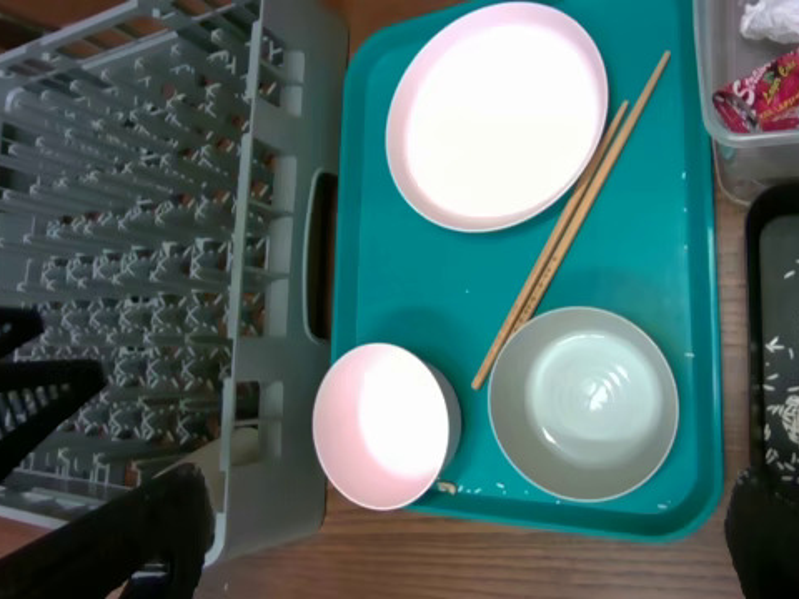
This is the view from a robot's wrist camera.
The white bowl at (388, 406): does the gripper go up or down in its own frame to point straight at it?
Go down.
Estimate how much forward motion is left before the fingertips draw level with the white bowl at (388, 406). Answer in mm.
That'd be 294 mm.
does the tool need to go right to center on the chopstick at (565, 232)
yes
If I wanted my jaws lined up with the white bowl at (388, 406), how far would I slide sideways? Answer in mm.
66 mm left or so.
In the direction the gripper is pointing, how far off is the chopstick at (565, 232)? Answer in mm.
Approximately 315 mm.
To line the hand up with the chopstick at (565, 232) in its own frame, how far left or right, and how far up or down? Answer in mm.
Shift 71 mm right and 52 mm down.
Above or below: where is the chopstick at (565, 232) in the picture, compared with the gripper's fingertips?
In the picture, the chopstick at (565, 232) is above the gripper's fingertips.
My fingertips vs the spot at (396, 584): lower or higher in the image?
In the image, the fingertips appear higher than the spot at (396, 584).
